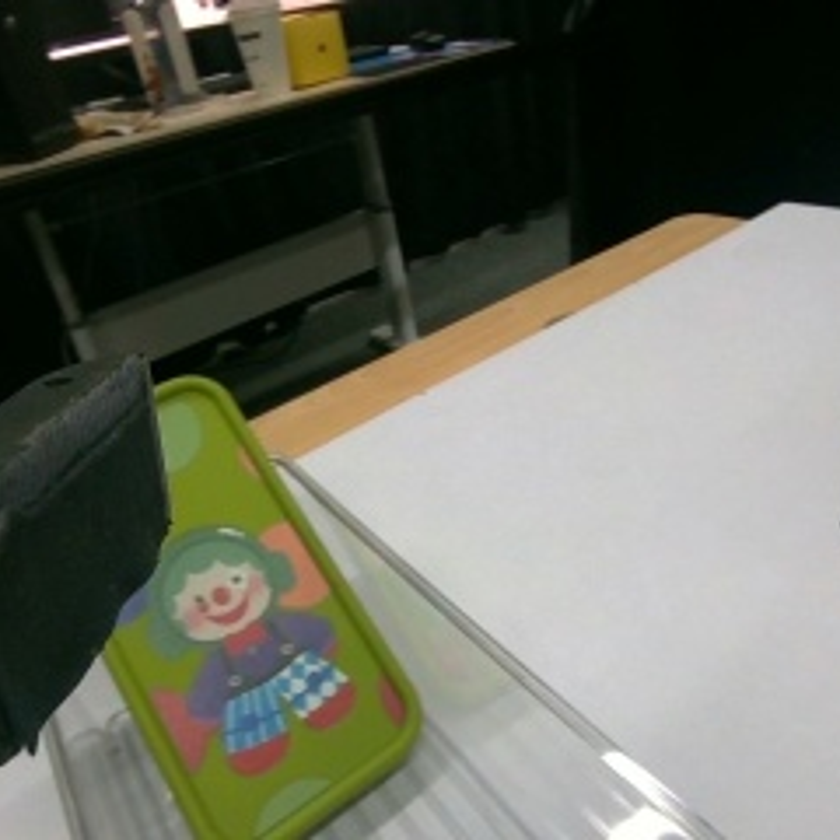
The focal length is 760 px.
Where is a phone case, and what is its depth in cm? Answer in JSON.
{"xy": [267, 691], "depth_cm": 23.4}
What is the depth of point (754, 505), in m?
0.33
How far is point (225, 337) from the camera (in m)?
2.15
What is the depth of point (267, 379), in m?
2.02
